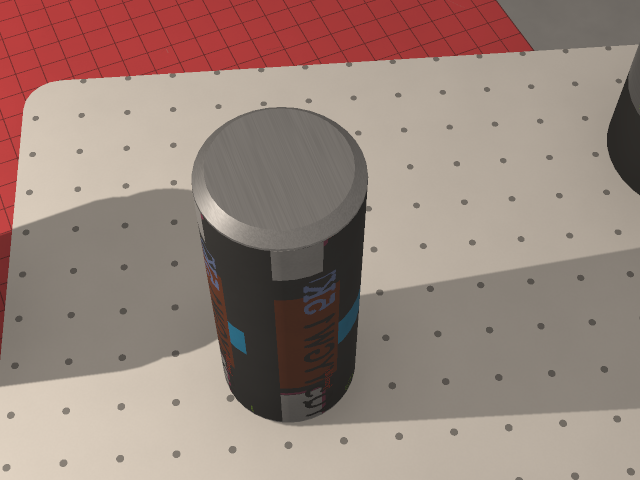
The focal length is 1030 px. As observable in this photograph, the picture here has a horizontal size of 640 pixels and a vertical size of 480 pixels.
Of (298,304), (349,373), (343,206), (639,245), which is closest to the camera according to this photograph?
(343,206)

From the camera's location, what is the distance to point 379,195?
464 mm

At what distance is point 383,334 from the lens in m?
0.426

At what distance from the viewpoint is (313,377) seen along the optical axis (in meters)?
0.371

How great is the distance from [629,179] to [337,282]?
0.199 metres

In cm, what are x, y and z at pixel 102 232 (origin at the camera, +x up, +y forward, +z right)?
(0.3, 45.3, -9.6)

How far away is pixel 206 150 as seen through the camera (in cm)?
31.0

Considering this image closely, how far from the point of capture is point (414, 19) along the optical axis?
526mm

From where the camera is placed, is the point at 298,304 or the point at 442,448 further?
the point at 442,448

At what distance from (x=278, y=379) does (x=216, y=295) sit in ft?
0.150

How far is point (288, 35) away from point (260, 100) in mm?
46

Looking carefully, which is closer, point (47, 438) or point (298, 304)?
point (298, 304)

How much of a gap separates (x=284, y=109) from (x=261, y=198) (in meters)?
0.034

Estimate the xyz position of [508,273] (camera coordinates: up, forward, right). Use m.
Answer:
(-0.014, 0.442, 0.081)

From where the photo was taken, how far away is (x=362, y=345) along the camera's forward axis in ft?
1.389

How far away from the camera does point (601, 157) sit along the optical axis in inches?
18.75

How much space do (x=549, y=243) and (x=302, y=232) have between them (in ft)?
0.618

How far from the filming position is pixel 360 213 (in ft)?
1.007

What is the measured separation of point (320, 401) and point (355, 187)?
117 millimetres

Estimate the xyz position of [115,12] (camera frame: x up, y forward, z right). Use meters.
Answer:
(0.117, 0.528, -0.105)

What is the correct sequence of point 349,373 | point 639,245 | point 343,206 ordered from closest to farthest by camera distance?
point 343,206
point 349,373
point 639,245

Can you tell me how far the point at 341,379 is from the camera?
15.34 inches

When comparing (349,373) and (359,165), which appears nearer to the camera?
(359,165)
